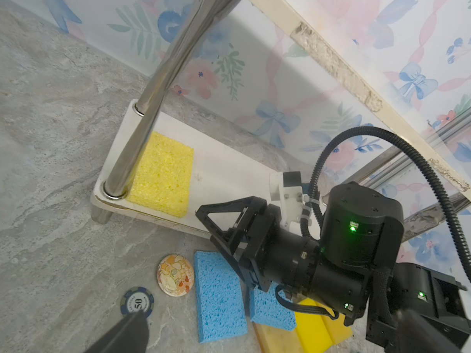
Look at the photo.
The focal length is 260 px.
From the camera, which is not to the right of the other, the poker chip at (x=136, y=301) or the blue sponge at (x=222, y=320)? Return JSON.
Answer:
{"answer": "the poker chip"}
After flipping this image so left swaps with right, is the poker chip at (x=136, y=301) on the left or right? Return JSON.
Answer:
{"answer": "right"}
